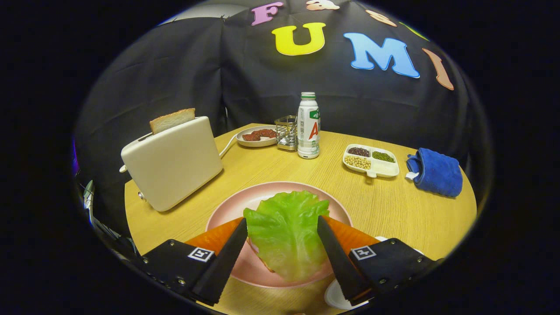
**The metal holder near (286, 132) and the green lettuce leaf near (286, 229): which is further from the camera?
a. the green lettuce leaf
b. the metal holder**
b

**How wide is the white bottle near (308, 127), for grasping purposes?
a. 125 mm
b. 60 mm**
b

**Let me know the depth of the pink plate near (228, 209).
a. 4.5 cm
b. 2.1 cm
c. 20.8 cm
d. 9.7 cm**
c

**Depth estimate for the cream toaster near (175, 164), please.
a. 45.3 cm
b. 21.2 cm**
b

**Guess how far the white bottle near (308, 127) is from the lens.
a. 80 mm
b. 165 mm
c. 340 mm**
c

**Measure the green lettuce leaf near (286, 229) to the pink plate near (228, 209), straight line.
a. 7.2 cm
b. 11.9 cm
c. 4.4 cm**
b

